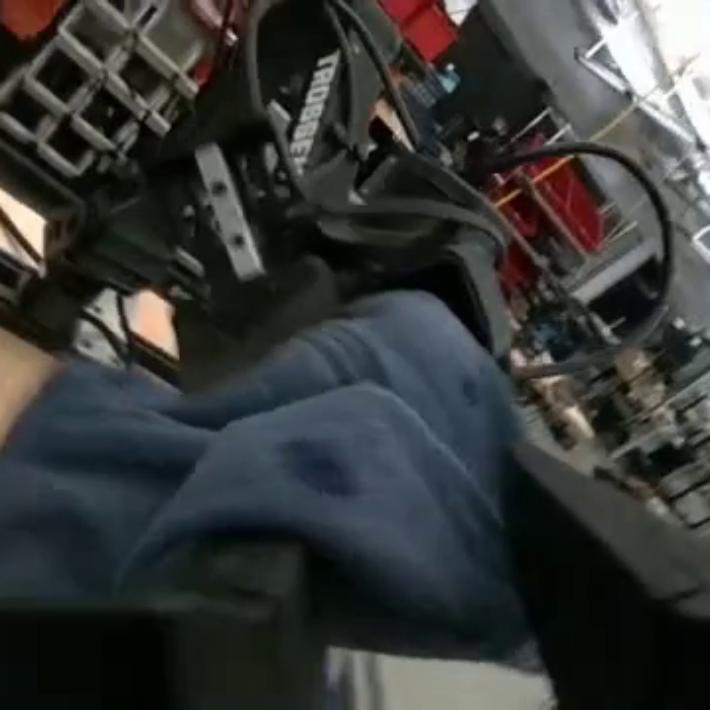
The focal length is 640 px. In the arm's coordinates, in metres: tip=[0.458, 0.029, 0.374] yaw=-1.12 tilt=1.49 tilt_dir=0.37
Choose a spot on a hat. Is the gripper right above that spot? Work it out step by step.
Hat: pixel (312, 474)
Spot straight below the gripper: (415, 468)
Gap right in the image ≈ -0.019 m
Gap up in the image ≈ -0.017 m
Image right, in the arm's axes = (cos(yaw), sin(yaw)) = (cos(-1.12), sin(-1.12)) = (0.436, -0.900)
Image up, in the arm's axes = (-sin(yaw), cos(yaw)) = (0.900, 0.436)
Move = gap right × image right + gap up × image up = -0.019 × (0.436, -0.900) + (-0.017) × (0.900, 0.436) = (-0.024, 0.010) m
Target = tip + move = (0.458, 0.029) + (-0.024, 0.010) = (0.434, 0.039) m
Distance to move = √((-0.024)² + 0.010²) = 0.026 m
Lined up (within 0.02 m)? 0.026 ≥ 0.02, so no
